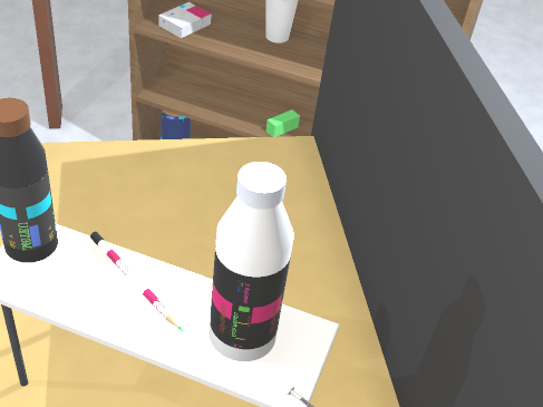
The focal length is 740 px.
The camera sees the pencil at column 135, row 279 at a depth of fifty-eight centimetres.
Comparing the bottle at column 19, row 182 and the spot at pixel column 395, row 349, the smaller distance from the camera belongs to the bottle at column 19, row 182.
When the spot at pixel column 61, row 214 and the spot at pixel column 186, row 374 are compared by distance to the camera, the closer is the spot at pixel column 186, row 374.
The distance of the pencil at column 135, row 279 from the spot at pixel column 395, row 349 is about twenty-six centimetres.
